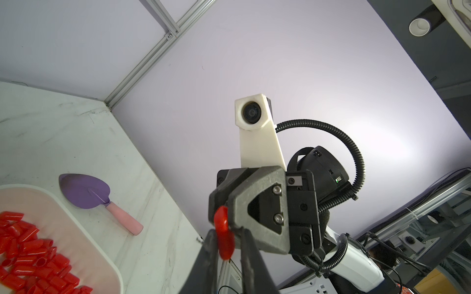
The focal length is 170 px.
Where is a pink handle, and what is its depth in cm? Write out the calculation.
Location: (125, 218)
Edge pixels: (108, 205), (140, 232)
Size in pixels = sqrt((140 - 108)^2 + (232 - 205)^2) = 42 px
Actual size: about 10.0 cm
Depth = focal length * actual size / size in pixels = 170 * 10.0 / 42 = 40.5 cm
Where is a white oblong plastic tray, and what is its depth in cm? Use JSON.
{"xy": [54, 223], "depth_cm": 27.7}
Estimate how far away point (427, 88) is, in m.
0.546
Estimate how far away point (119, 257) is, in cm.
35.9
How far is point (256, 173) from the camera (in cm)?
13.8
